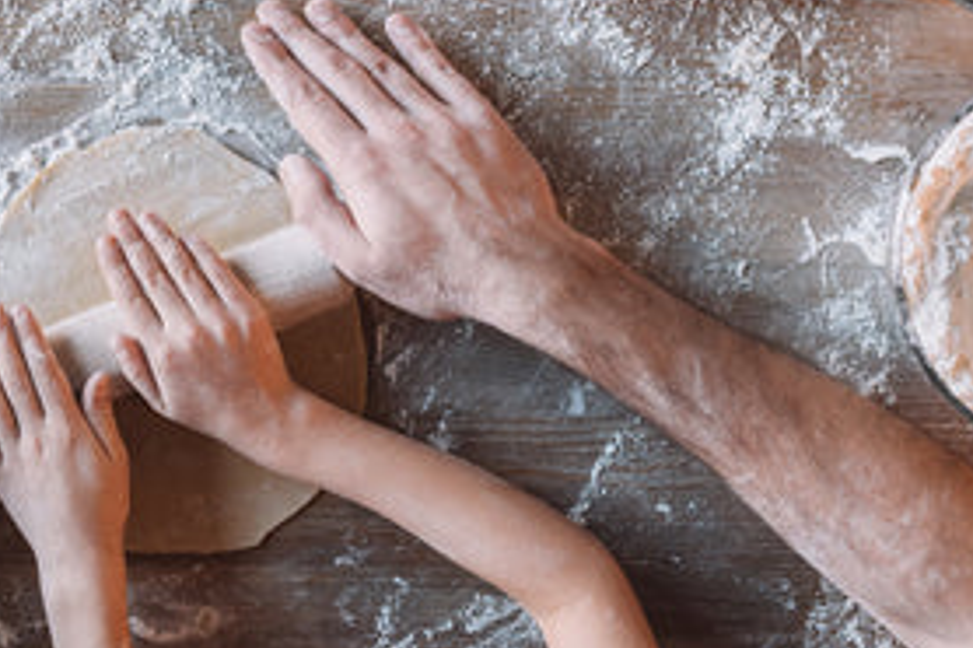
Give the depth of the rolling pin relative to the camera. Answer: 0.935 m.
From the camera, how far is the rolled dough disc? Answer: 0.972 m.
